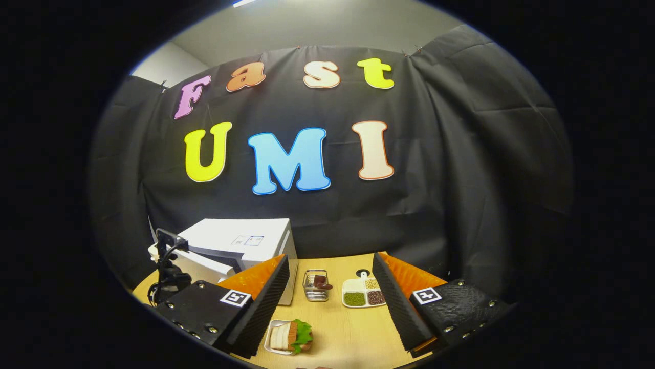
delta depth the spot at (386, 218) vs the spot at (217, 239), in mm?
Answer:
312 millimetres.
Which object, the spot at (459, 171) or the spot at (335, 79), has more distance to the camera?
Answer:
The spot at (335, 79).
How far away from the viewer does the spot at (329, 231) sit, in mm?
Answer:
683 millimetres.
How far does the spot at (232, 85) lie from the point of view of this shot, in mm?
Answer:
571 millimetres.
